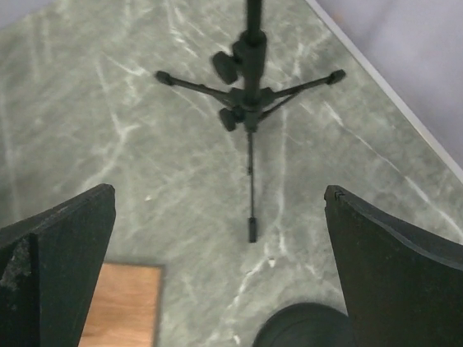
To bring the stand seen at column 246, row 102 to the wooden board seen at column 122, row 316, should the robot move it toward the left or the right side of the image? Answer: left
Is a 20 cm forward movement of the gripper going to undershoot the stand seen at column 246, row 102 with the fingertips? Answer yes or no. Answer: no
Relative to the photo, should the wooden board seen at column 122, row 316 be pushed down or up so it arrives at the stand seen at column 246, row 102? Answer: up
